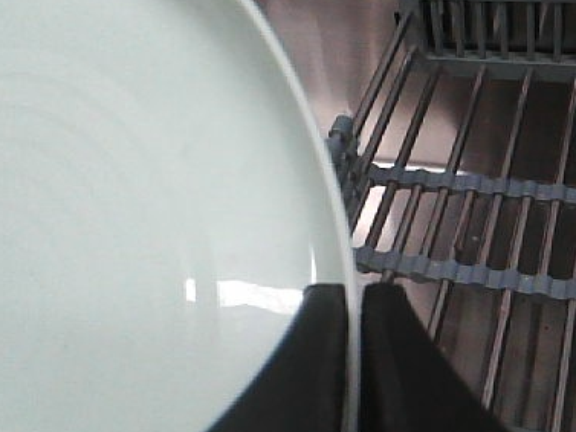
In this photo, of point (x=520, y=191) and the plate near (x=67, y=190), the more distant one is point (x=520, y=191).
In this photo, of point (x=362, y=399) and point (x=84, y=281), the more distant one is point (x=84, y=281).
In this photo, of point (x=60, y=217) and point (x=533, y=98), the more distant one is point (x=533, y=98).
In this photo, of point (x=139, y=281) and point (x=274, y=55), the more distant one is point (x=139, y=281).
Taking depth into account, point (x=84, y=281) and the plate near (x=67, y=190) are 2.0 cm apart.
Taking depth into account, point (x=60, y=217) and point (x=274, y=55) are 6.5 cm apart.
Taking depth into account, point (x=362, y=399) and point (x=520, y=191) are 38.6 cm apart.
